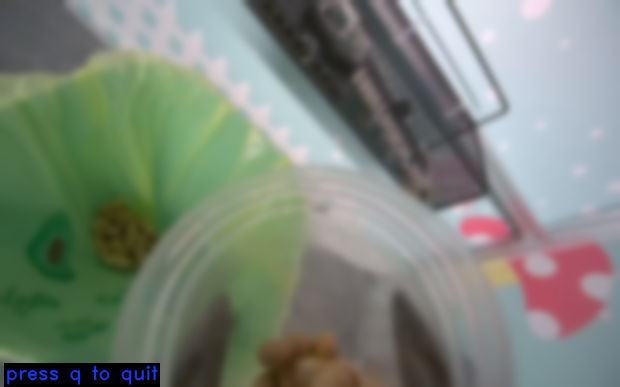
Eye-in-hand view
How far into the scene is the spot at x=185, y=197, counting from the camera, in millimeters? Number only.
281
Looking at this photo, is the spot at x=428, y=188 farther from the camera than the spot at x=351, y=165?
No
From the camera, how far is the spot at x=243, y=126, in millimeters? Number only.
246
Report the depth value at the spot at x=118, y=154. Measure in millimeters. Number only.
213
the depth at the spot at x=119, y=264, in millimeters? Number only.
251
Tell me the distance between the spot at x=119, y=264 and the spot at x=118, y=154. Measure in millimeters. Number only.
124
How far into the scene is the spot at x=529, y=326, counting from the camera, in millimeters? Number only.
408
